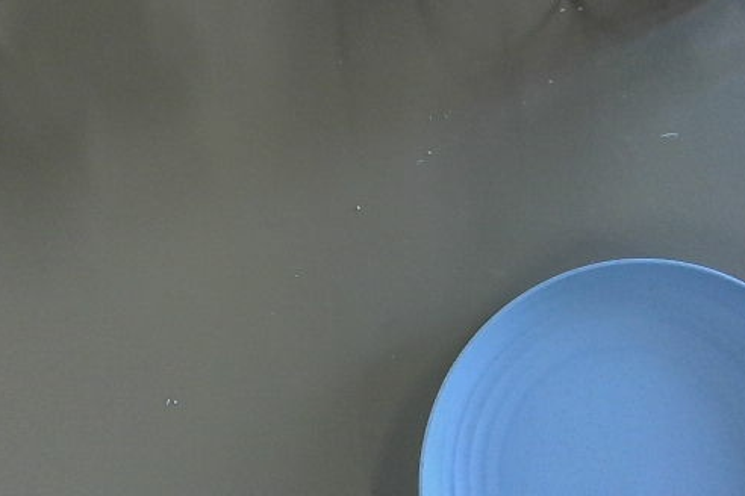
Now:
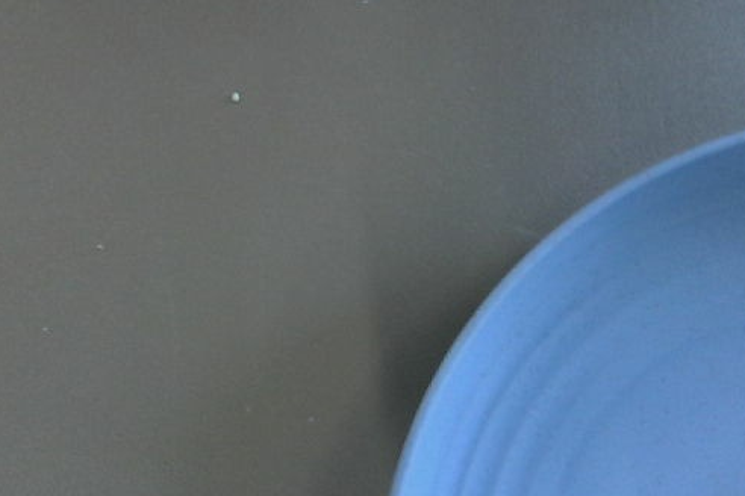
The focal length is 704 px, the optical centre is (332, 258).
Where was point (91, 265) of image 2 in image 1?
[293, 283]
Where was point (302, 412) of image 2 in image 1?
[390, 353]
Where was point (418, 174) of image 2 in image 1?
[444, 242]
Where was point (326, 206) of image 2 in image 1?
[401, 256]
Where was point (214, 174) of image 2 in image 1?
[349, 242]
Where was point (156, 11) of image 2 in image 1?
[323, 167]
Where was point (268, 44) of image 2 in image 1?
[374, 182]
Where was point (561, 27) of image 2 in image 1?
[512, 173]
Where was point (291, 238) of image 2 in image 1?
[385, 271]
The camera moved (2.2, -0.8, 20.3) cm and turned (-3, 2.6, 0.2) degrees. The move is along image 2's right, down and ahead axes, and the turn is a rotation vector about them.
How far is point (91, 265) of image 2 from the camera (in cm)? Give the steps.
Same point in image 1: (293, 283)
Lens distortion: small
With the camera's turn undone = (293, 283) rotated by (3, -2.6, -0.2) degrees = (261, 246)
Shift in x = 261 - 91 = 170 px
Pixels from centre = 261 - 332 = -71 px
Depth = (focal length × move right - pixels from centre × move ahead) / shift = (704 × 2.2 - (-71) × 20.3) / 170 = (1548.8 - (-1441.3)) / 170 = 2990.1 / 170 = 17.6 cm
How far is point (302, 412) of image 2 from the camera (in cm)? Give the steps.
Same point in image 1: (390, 353)
Lens distortion: small
With the camera's turn undone = (390, 353) rotated by (3, -2.6, -0.2) degrees = (358, 315)
Shift in y = 315 - 412 = -97 px
Pixels from centre = 315 - 258 = 57 px
Depth = (focal length × move down - pixels from centre × move ahead) / shift = (704 × (-0.8) - 57 × 20.3) / (-97) = (-563.2 - 1157.1) / (-97) = -1720.3 / (-97) = 17.7 cm
